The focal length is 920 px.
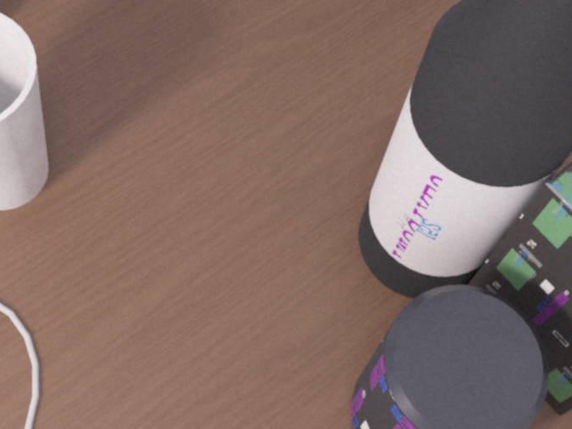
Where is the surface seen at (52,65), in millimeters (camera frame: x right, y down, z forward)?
(-145, -92, 572)

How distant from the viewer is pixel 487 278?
0.479 m

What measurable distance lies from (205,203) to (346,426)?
15.2 cm

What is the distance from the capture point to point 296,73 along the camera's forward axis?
23.01 inches

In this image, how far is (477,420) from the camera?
391 mm

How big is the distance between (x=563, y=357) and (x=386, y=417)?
0.106 metres

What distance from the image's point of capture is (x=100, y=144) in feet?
1.815

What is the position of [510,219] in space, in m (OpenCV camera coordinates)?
(0.106, 0.002, 0.433)

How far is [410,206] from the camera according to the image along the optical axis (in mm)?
441

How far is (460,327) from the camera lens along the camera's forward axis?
407 mm

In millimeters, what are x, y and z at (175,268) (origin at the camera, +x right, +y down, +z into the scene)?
(-63, 31, 525)

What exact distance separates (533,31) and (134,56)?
314 mm

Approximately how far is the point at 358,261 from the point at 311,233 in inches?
1.28

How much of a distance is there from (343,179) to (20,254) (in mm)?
193

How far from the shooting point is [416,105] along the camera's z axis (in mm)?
393

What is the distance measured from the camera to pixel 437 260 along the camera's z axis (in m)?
0.473

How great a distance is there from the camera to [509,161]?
1.215 feet
